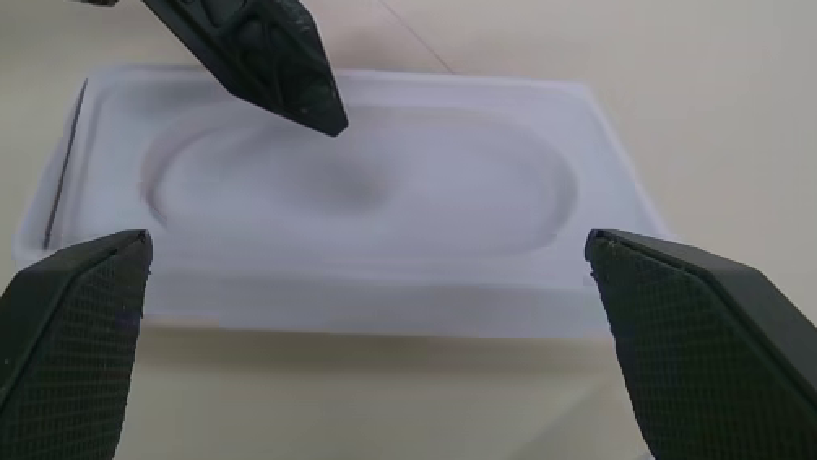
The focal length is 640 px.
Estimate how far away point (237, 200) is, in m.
0.169
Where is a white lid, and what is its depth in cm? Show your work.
Position in the image: (440, 220)
Edges: (38, 190), (655, 212)
Size in the image = sqrt((655 - 38)**2 + (212 - 190)**2) = 617 px
Real size ~ 16.5 cm
Distance from the camera = focal length * real size / size in the image = 640 * 16.5 / 617 = 17.1 cm
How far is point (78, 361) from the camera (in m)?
0.072
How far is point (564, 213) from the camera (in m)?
0.174
